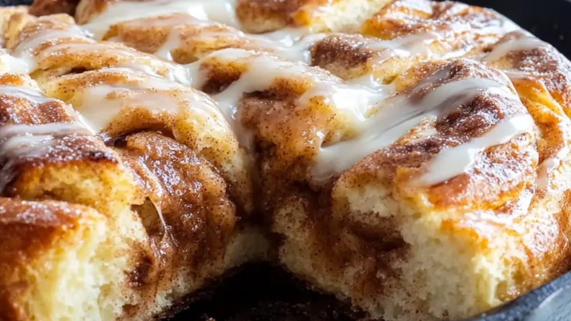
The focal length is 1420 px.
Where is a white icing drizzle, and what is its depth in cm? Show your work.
Position in the image: (399, 123)
Edge pixels: (312, 168), (490, 79)
Size in pixels = sqrt((490 - 312)**2 + (168 - 79)**2) = 199 px
Actual size ~ 7.0 cm
Distance from the camera = focal length * actual size / size in pixels = 1420 * 7.0 / 199 = 49.9 cm
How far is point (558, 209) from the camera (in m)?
0.480
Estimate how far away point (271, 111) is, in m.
0.512
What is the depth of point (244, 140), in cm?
51.7
